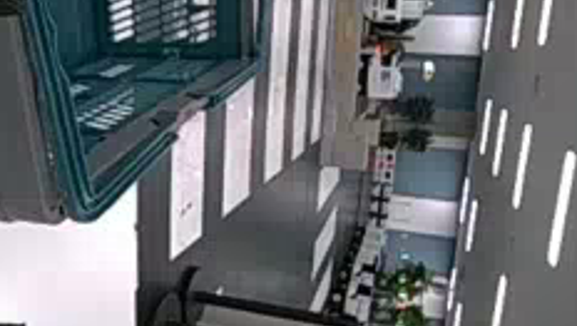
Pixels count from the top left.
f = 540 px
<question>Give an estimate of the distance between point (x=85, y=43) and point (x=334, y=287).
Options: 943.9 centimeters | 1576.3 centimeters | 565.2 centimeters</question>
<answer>943.9 centimeters</answer>
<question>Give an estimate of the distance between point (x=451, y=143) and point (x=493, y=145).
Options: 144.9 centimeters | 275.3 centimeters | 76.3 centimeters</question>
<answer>275.3 centimeters</answer>
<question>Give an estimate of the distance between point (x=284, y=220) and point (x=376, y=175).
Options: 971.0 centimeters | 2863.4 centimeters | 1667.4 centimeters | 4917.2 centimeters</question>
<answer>971.0 centimeters</answer>
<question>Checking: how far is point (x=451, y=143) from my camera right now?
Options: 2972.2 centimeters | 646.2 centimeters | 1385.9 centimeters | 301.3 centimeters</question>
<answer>1385.9 centimeters</answer>
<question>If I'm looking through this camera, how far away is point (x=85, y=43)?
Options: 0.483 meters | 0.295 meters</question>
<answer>0.483 meters</answer>
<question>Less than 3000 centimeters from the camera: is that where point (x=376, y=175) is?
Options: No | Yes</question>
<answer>Yes</answer>
